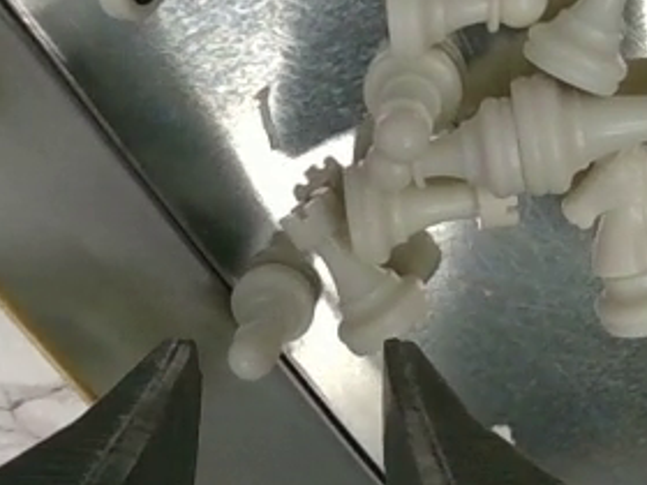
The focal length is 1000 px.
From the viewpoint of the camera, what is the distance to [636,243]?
0.160 meters

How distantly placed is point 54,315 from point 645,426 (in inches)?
4.44

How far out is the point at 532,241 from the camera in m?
0.175

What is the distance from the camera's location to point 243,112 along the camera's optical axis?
0.173m

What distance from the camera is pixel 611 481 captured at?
201 millimetres

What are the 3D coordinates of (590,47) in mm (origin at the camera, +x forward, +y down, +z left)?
(142, -28, -38)

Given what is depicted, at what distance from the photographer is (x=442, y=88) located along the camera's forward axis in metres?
0.153

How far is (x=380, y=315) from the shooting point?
173 mm

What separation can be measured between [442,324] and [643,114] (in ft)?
0.194

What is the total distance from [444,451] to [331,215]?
0.254ft

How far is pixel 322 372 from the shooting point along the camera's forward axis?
0.199 metres

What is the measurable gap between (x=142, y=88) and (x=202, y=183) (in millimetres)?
20

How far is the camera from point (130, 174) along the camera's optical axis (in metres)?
0.183

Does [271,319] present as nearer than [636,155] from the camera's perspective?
No

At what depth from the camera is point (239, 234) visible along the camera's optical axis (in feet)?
0.613

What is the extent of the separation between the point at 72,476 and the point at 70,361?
6.0cm

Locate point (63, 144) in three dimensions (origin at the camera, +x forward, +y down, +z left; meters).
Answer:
(0.170, -0.017, 0.044)

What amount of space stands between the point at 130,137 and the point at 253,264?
0.032m

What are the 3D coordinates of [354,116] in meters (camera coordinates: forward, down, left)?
(0.169, -0.021, -0.005)
